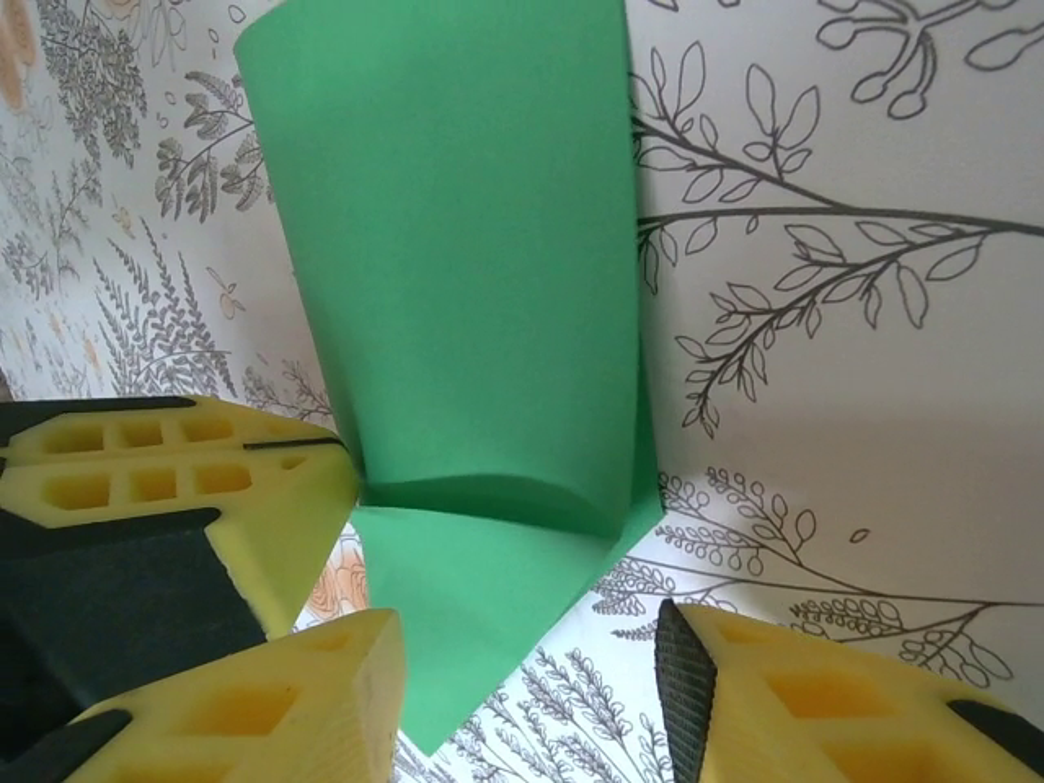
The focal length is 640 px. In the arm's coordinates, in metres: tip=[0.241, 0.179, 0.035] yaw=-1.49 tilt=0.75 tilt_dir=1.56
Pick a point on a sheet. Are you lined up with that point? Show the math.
Sheet: at (475, 278)
Spot straight below the gripper: (625, 561)
Gap right in the image: about -0.032 m
Gap up in the image: about 0.045 m
Image right, in the arm's axes = (cos(yaw), sin(yaw)) = (cos(-1.49), sin(-1.49)) = (0.081, -0.997)
Image up, in the arm's axes = (-sin(yaw), cos(yaw)) = (0.997, 0.081)
Move = gap right * image right + gap up * image up = -0.032 * (0.081, -0.997) + 0.045 * (0.997, 0.081) = (0.042, 0.036) m
New position = tip + move = (0.241, 0.179) + (0.042, 0.036) = (0.283, 0.215) m
Distance to move = sqrt(0.042^2 + 0.036^2) = 0.055 m
Lined up (within 0.02 m)? 0.055 >= 0.02, so no
